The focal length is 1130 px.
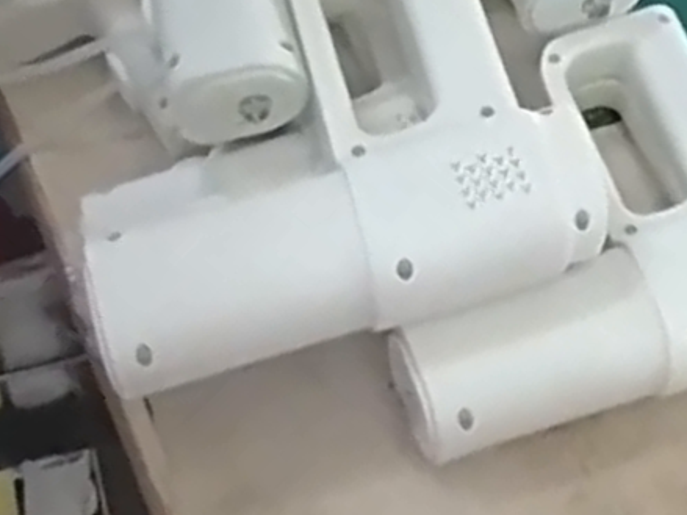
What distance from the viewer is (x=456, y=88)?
1.618ft

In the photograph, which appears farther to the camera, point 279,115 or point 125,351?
point 279,115

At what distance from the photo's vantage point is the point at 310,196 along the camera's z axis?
0.460 metres

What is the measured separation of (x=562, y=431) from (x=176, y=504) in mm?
173

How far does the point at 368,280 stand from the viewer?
44.6 cm

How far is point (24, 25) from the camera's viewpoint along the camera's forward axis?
60.3 centimetres

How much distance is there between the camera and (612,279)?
0.484 meters

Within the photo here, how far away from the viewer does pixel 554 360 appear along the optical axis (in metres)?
0.471

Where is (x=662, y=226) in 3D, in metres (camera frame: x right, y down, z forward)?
(0.147, -0.015, 0.518)

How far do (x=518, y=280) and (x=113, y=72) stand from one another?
0.245m

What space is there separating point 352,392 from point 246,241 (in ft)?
0.346

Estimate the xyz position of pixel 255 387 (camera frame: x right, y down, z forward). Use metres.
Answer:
(-0.040, 0.058, 0.515)

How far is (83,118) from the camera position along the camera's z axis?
58.7 centimetres

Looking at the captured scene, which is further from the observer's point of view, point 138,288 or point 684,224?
point 684,224

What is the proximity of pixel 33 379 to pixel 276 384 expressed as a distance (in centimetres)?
65.8

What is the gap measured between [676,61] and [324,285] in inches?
9.30

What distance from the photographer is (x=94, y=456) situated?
1168 millimetres

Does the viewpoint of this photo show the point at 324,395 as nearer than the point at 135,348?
No

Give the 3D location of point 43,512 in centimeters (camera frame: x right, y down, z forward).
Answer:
(-29.4, 24.8, 112.4)

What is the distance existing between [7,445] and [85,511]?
0.125 meters

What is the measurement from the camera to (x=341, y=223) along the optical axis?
450 mm
